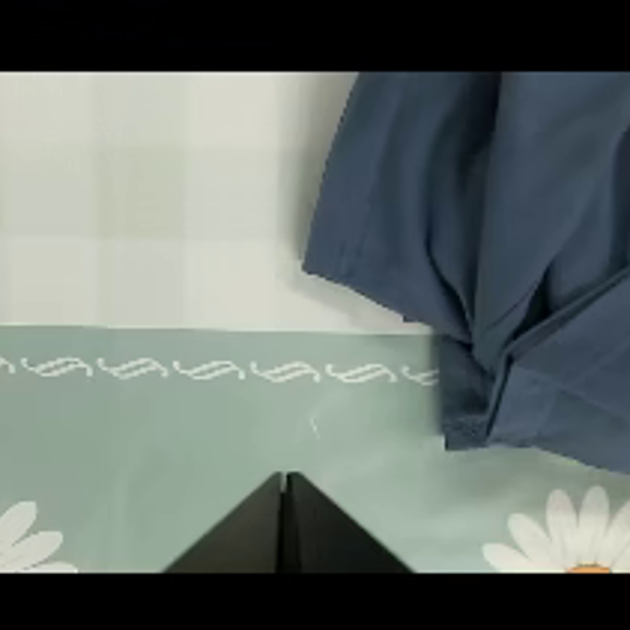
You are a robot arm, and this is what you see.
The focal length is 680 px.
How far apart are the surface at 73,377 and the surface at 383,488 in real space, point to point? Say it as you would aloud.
sixteen centimetres

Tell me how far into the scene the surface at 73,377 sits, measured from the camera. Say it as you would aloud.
thirty-two centimetres

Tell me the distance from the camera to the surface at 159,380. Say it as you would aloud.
thirty-two centimetres

